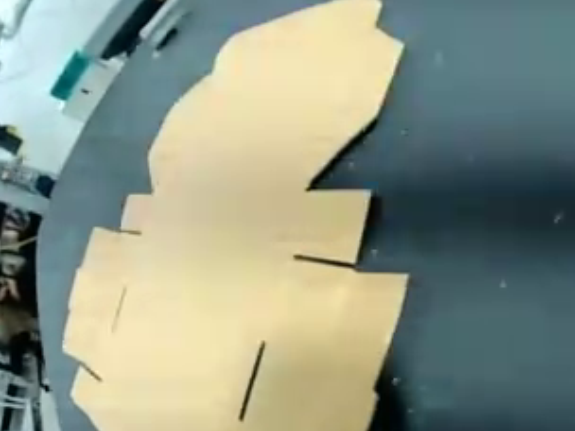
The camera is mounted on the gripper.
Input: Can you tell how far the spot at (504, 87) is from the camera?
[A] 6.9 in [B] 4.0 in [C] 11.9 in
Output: A
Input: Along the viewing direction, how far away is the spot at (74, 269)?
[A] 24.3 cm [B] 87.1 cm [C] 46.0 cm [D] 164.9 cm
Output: C
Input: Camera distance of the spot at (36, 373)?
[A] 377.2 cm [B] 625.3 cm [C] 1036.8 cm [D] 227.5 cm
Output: D
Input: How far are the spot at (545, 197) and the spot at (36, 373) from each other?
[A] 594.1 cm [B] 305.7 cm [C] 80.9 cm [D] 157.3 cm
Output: B
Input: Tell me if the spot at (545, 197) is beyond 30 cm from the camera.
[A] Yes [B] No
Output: B
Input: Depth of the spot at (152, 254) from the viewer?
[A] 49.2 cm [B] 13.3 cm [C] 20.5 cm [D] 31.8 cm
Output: D
